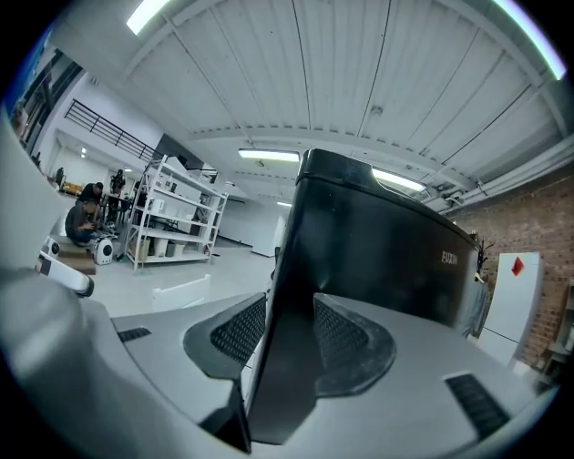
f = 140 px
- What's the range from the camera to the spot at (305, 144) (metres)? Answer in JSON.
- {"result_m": 2.23}
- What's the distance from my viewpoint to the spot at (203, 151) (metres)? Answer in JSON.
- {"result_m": 3.00}
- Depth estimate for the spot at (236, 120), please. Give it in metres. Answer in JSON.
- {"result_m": 1.91}
